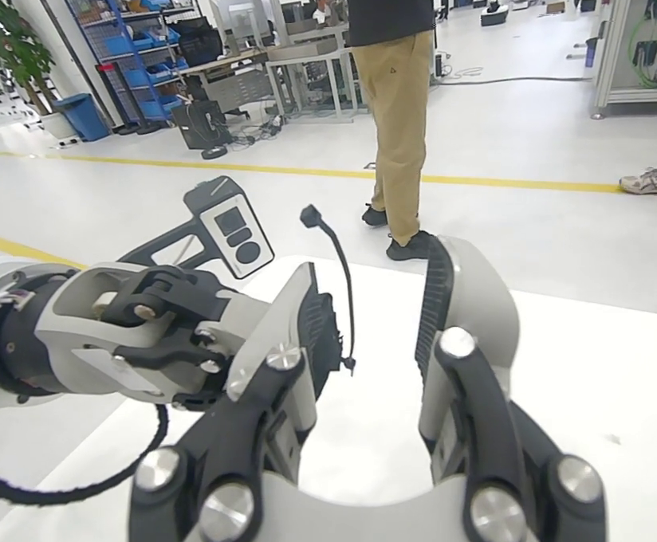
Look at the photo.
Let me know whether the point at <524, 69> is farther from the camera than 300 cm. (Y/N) Y
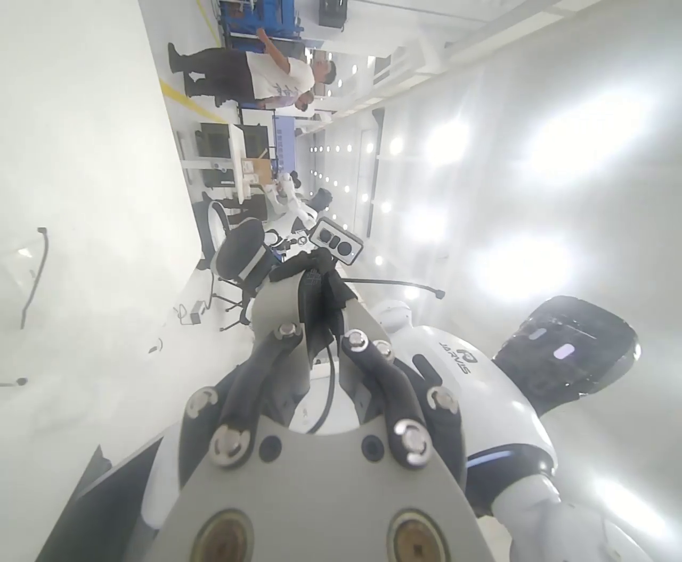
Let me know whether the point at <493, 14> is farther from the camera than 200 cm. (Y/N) Y
